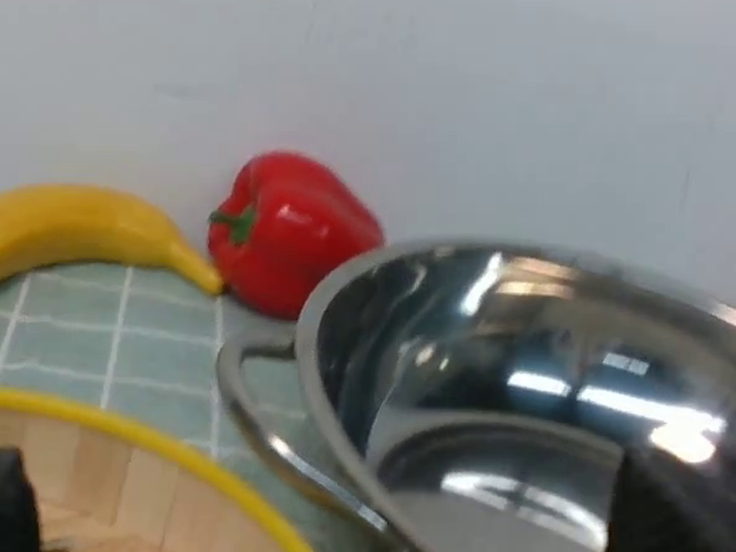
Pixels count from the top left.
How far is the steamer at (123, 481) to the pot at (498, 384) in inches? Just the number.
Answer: 7.9
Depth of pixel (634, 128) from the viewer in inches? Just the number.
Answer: 23.4
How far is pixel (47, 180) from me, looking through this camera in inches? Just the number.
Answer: 22.0
